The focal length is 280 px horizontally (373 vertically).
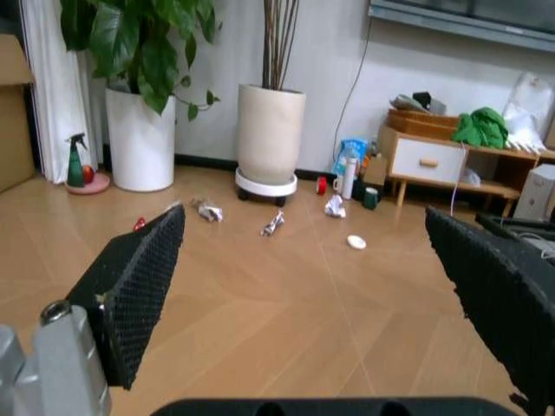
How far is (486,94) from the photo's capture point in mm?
2048

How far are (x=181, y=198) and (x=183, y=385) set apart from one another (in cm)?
99.0

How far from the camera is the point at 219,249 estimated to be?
119.7cm

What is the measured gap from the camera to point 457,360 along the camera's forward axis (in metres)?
0.876

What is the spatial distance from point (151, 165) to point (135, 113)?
0.218 meters

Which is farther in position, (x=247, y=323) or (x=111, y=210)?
(x=111, y=210)

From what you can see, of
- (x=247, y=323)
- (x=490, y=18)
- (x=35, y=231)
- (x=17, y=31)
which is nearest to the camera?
(x=247, y=323)

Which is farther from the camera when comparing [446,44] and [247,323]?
[446,44]

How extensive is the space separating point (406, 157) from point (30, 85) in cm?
213.2

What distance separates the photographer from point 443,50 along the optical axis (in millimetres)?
1955

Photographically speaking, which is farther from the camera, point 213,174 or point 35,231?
point 213,174

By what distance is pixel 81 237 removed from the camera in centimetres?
112.0

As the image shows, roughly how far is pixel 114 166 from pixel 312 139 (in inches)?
50.70

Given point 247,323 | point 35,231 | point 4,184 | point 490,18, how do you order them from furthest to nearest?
1. point 490,18
2. point 4,184
3. point 35,231
4. point 247,323

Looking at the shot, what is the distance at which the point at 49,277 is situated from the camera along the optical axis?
908 mm

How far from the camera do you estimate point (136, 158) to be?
1483 mm

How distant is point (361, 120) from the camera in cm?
204.0

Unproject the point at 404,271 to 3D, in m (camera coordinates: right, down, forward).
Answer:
(0.582, 0.211, 1.258)

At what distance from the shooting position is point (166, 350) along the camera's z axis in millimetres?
759

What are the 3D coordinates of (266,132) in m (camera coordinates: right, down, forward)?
(-0.049, -0.311, 1.495)

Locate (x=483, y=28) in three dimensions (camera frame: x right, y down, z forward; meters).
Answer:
(1.375, -0.901, 1.827)

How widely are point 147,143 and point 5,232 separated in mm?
647

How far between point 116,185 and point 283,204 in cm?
94.7
